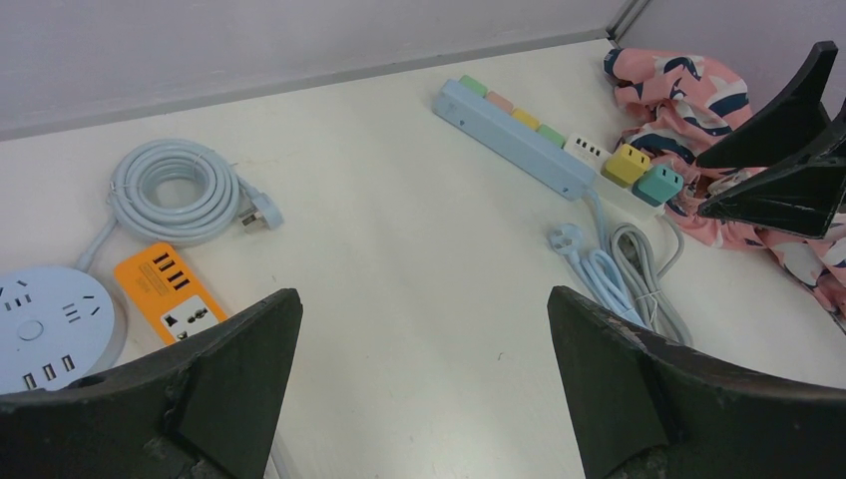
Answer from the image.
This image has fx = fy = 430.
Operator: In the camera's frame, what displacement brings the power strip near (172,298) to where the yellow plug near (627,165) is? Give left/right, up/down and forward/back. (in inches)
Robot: right by 18.3, up by 5.7 and forward by 7.0
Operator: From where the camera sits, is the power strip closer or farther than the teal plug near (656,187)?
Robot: closer
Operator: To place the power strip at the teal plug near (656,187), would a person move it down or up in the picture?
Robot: up
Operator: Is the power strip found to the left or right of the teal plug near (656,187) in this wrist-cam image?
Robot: left
